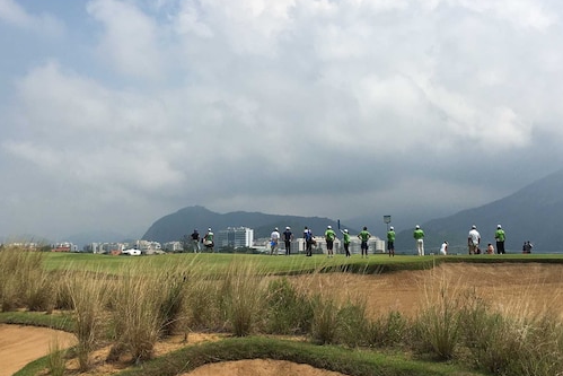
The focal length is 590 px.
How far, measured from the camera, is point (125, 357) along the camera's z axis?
1139 cm

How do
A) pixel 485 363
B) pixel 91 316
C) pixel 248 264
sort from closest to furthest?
1. pixel 485 363
2. pixel 91 316
3. pixel 248 264

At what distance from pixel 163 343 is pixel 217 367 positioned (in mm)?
1676

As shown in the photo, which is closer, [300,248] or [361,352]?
[361,352]

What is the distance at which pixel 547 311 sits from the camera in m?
10.7

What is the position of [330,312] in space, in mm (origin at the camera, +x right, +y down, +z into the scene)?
(985, 2552, 12061)

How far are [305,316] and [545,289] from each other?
18294 millimetres

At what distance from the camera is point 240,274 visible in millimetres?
13930

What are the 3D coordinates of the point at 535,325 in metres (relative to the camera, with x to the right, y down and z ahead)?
(4.32, 2.36, 10.15)

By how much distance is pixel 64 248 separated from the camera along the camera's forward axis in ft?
172

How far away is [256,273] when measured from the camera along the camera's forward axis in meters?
14.6

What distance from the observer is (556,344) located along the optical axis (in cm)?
913

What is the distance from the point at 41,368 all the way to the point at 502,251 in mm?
31055

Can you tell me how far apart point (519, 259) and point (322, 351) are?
2317cm

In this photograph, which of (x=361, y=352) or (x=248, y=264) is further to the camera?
(x=248, y=264)

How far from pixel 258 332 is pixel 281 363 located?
1.88 metres

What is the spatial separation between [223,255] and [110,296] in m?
20.7

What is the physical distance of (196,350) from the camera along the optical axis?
445 inches

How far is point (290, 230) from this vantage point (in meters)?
39.8

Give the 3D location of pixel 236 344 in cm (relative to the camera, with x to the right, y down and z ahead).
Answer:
(-89, 310, 1156)

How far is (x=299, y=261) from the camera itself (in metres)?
26.4

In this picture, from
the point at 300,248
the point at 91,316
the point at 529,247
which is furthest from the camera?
the point at 300,248

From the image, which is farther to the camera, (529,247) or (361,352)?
(529,247)
